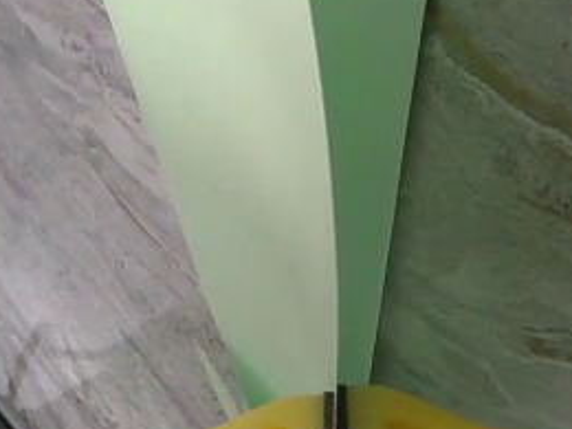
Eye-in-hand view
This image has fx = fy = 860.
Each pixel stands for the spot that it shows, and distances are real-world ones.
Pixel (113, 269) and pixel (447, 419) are 0.18 metres apart.
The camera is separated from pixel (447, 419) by 0.08 metres.
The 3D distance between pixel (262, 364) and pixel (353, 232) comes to 0.06 metres.
